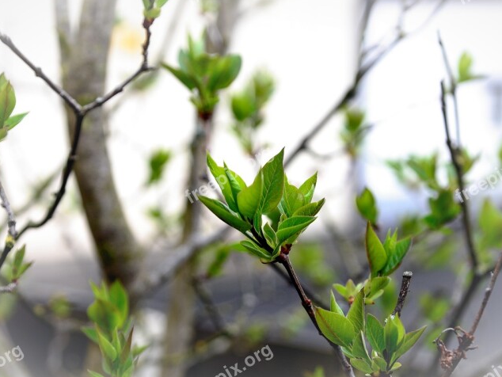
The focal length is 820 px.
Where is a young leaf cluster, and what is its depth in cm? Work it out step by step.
Position in the image: (263, 206)
Opposite edges: (207, 165), (309, 225)
Apparent span = √((309 − 207)² + (225 − 165)²) = 118 px
True span ≈ 5.1 cm
Depth = focal length × true span ÷ apparent span = 820 × 5.1 ÷ 118 = 35.4 cm
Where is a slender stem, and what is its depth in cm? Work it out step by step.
Position in the image: (461, 184)
Opposite edges: (440, 82), (475, 274)
Apparent span = √((475 − 440)² + (274 − 82)²) = 195 px
True span ≈ 12.0 cm
Depth = focal length × true span ÷ apparent span = 820 × 12.0 ÷ 195 = 50.5 cm
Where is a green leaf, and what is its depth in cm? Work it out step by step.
Position in the image: (271, 184)
Opposite edges: (265, 213), (282, 149)
Apparent span = √((282 − 265)² + (213 − 149)²) = 66 px
True span ≈ 2.8 cm
Depth = focal length × true span ÷ apparent span = 820 × 2.8 ÷ 66 = 34.8 cm
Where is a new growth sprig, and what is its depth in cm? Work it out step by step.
Position in the image: (204, 74)
Opposite edges: (190, 36), (216, 104)
Apparent span = √((216 − 190)² + (104 − 36)²) = 73 px
True span ≈ 4.4 cm
Depth = focal length × true span ÷ apparent span = 820 × 4.4 ÷ 73 = 49.4 cm
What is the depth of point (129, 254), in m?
0.630
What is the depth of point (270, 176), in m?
0.349
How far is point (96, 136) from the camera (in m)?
0.569
